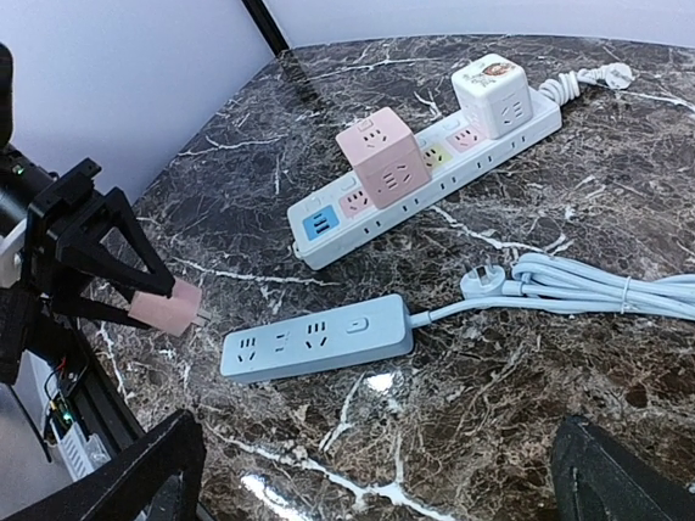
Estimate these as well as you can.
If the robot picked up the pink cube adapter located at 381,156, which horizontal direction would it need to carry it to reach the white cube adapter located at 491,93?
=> right
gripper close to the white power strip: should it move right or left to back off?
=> left
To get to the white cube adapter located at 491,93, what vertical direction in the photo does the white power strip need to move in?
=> up
